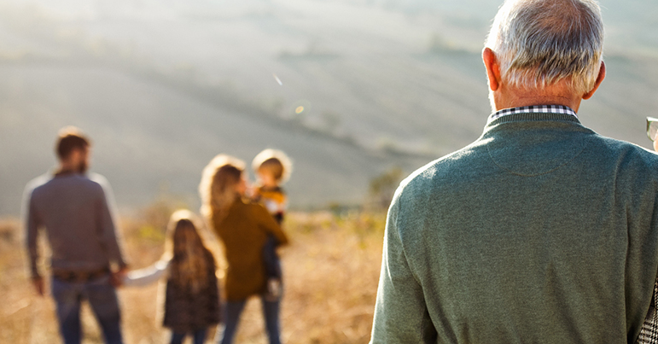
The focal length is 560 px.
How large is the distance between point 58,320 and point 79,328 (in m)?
0.15

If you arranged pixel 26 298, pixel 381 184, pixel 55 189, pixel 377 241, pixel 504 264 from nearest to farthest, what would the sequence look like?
pixel 504 264, pixel 55 189, pixel 377 241, pixel 26 298, pixel 381 184

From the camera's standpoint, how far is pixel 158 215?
1149 cm

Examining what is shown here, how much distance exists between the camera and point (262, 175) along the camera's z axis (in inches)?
164

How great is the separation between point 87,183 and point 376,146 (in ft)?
74.1

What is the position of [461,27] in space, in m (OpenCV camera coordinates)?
(7.28, -7.89, 30.49)

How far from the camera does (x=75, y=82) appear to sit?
31.6m

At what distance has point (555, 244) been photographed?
3.38ft

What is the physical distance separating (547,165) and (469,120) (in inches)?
945

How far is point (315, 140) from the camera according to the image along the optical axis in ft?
89.0

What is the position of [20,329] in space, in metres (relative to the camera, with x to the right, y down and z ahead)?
(-2.79, 1.43, 5.37)

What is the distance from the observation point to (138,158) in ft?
88.1

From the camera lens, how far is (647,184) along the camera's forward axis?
0.98m

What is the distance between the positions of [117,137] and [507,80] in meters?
28.9

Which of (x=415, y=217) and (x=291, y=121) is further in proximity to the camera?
(x=291, y=121)

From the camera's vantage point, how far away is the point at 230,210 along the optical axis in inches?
145

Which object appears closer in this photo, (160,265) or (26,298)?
(160,265)

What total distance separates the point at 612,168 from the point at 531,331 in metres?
0.37

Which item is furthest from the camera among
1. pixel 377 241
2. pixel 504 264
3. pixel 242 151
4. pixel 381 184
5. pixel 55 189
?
pixel 242 151

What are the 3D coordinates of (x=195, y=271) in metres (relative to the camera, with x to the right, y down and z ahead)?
(-0.86, 0.65, 3.77)

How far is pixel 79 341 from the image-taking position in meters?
3.87

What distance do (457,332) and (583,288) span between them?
11.2 inches

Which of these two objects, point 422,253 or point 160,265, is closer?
point 422,253
